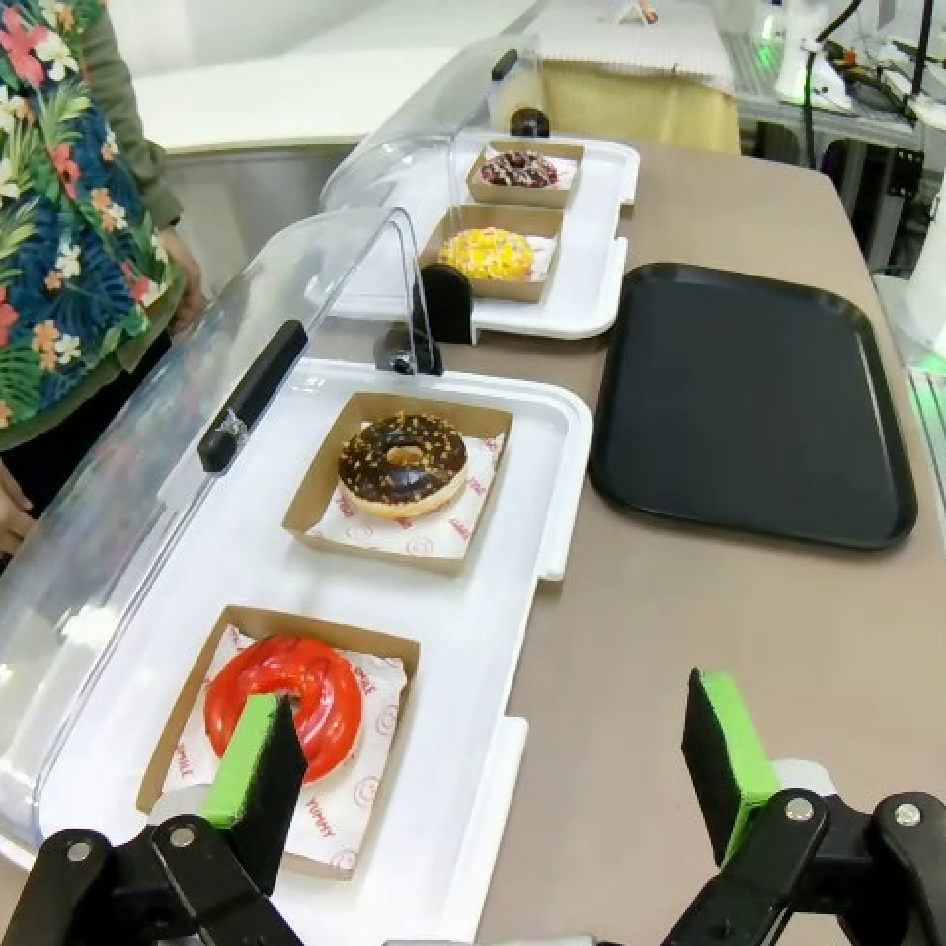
Next, the distance between the tray @ (745,403) and the white paper @ (338,804).
A) 45 cm
B) 31 cm
A) 45 cm
What's the minimum gripper opening that fits around the donut @ (403,465)?
A) 15 cm
B) 25 cm
C) 9 cm
D) 5 cm
C) 9 cm
Report the point-to-point distance between the box @ (530,222) and the donut @ (403,465).
A) 23 cm
B) 69 cm
C) 40 cm
D) 122 cm
C) 40 cm
